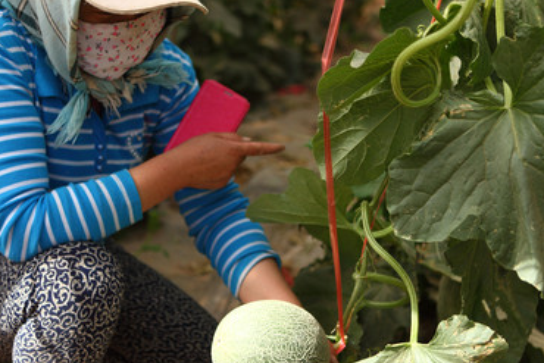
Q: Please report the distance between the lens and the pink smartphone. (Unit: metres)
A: 2.10 metres
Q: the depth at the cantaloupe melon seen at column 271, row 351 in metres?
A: 1.78 metres
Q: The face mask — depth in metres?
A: 1.93 metres
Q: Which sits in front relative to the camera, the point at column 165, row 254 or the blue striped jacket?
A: The blue striped jacket
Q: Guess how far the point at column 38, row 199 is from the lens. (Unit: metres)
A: 1.93 metres
